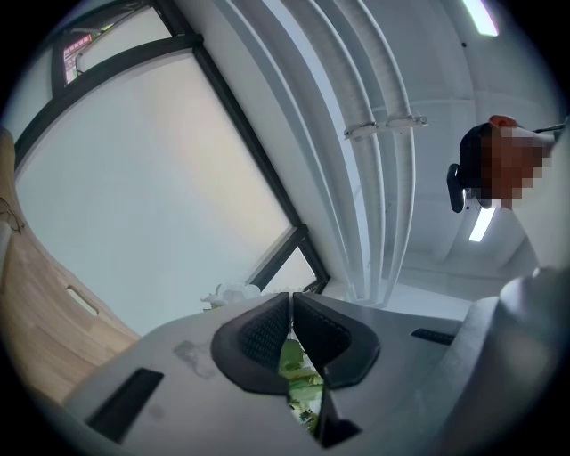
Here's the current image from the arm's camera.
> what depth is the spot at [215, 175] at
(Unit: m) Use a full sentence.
The distance from the camera to the spot at [215, 175] comes out to 0.684 m.
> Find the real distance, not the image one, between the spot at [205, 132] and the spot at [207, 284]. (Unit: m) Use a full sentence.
The Euclidean distance from the spot at [205, 132] to the spot at [207, 284] measures 0.896 m.
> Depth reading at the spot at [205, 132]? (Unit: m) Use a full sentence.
The z-distance from the camera to the spot at [205, 132] is 0.590 m.
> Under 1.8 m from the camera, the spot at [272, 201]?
yep
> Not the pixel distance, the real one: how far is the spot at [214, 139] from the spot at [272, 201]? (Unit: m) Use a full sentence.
The actual distance between the spot at [214, 139] and the spot at [272, 201] is close to 0.558 m.
